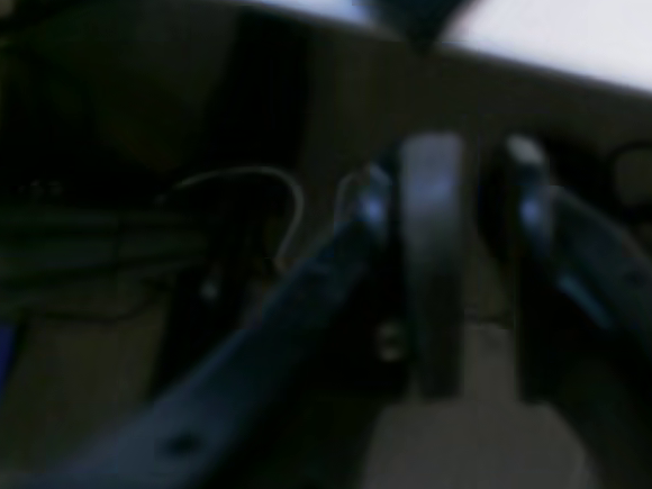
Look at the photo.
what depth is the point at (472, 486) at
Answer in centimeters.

Around 91.9 centimeters.

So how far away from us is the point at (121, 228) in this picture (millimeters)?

Its depth is about 509 millimeters.

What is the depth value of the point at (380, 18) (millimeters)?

It's roughly 189 millimeters from the lens.

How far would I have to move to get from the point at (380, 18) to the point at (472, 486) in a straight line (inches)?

Roughly 34.5 inches in a straight line.

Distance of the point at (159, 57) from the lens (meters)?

0.908 meters or so.

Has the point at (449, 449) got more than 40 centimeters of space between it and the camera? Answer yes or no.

yes

